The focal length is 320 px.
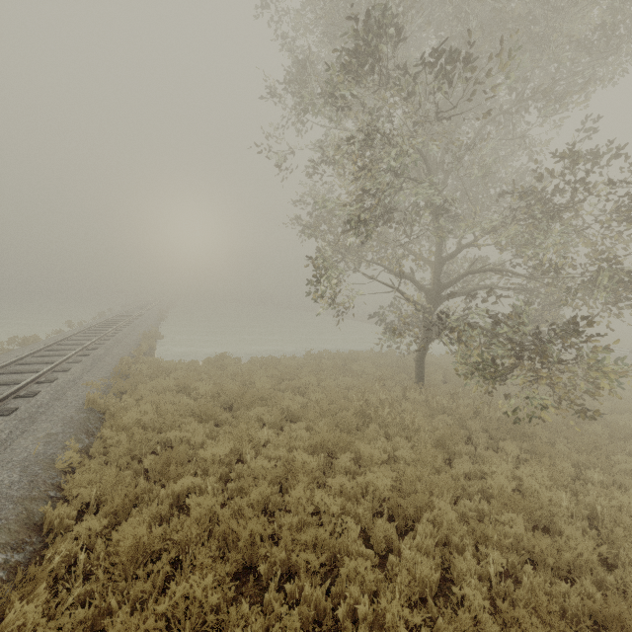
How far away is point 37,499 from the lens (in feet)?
17.2

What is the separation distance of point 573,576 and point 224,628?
4.84 meters

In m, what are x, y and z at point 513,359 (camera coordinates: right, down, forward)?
(5.16, 1.15, 8.24)

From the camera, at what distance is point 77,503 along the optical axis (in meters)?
5.48

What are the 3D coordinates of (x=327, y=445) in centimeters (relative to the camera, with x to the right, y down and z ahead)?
(27, 310, 755)

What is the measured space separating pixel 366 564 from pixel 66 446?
21.5 feet

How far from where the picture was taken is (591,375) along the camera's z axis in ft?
23.9

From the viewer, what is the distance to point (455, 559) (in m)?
4.48

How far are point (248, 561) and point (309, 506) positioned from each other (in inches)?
47.4

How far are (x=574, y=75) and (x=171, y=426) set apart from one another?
590 inches

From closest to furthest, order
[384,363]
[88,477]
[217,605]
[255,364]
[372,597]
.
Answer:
[217,605]
[372,597]
[88,477]
[255,364]
[384,363]

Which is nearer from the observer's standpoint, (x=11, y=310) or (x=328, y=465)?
(x=328, y=465)

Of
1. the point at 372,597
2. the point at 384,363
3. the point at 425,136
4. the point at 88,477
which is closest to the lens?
the point at 372,597

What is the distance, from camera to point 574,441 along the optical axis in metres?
8.88

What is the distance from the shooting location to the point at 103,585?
411 centimetres

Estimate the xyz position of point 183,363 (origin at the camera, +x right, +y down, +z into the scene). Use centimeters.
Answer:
(-643, 232, 1530)

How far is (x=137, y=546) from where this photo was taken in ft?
14.3

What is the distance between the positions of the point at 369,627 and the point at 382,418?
18.8ft

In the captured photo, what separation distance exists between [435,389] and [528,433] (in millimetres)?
3584

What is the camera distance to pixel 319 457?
6.91 meters

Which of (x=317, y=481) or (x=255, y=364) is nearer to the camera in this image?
(x=317, y=481)

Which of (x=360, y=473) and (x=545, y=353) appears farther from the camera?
(x=545, y=353)

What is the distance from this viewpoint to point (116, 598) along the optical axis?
377cm
